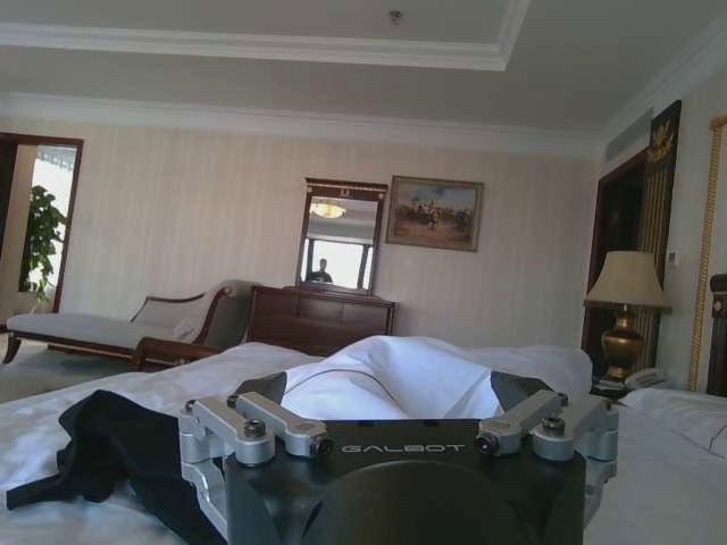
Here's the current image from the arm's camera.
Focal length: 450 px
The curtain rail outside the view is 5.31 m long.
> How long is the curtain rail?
The curtain rail is 5.31 m long.
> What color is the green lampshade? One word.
Beige
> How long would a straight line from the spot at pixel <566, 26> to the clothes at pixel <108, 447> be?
Approximately 2.8m.
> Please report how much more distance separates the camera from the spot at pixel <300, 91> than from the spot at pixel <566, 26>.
Approximately 1.1m.
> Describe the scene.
A gripper is held over a bed with white bedding and a black cloth in a classically styled bedroom. Beyond the bed are a chaise longue, dark wooden furniture, a mirror and a framed painting against a pale wall. A table lamp and a telephone are on the right, and a leafy plant shows through a doorway on the left.
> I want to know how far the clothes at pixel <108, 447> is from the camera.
Approximately 0.6m.
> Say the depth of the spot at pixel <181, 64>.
Approximately 3.3m.
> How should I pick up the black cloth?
Pinch a raised fold of the fabric and lift it slowly so it doesn't snag on the bedding.
